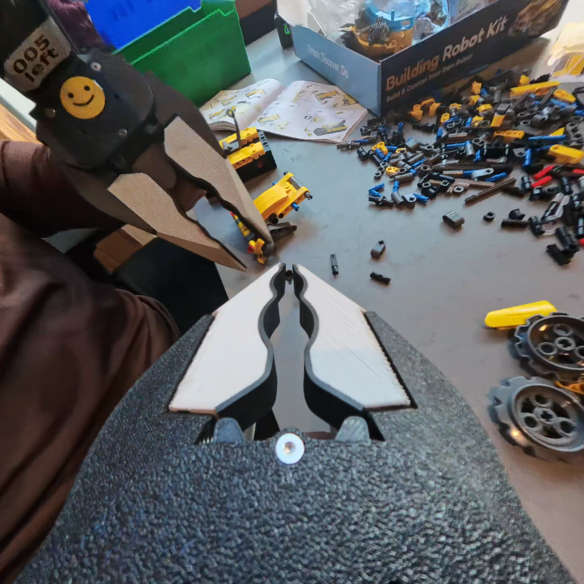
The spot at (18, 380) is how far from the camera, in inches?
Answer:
about 8.0 inches
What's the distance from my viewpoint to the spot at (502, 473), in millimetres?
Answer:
about 52 millimetres
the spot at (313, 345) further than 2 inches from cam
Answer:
yes
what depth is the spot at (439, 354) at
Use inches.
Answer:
about 6.4 inches
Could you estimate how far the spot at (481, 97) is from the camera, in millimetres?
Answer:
about 262 millimetres
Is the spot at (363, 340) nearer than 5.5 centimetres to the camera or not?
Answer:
no
